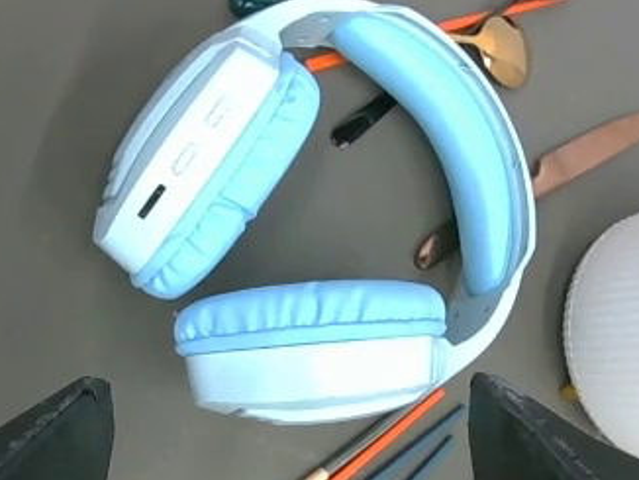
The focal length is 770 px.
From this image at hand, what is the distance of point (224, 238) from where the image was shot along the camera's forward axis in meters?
0.285

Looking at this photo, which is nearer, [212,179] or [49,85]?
[212,179]

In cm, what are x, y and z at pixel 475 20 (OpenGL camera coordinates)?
(8.8, 12.3, -44.7)

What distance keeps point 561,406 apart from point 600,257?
0.286 ft

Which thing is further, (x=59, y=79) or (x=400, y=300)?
(x=59, y=79)

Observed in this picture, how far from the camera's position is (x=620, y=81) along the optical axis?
0.489 metres

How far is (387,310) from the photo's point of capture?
291 mm

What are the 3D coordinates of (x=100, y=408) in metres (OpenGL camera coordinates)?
(-0.041, -0.031, -0.138)

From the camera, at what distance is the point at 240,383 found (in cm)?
28.2

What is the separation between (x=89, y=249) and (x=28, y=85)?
7.9 centimetres

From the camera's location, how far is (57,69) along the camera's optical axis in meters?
0.352

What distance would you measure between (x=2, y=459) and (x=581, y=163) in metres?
0.418

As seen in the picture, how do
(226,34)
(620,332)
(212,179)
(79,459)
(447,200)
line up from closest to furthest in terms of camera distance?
(79,459) → (212,179) → (226,34) → (620,332) → (447,200)

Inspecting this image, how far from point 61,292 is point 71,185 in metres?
0.049

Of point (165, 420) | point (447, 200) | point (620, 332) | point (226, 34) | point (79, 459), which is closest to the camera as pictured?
point (79, 459)

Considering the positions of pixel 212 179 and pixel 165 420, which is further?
pixel 165 420

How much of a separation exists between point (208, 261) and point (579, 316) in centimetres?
21.7

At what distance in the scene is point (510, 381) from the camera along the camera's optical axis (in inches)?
16.55

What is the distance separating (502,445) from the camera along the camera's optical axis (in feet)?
0.414

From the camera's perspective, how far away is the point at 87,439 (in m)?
0.128

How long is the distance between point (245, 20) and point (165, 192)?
0.093m

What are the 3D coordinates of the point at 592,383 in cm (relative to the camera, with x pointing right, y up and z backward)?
(14.1, -7.4, -39.8)

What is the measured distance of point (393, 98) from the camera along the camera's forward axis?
41.7 cm
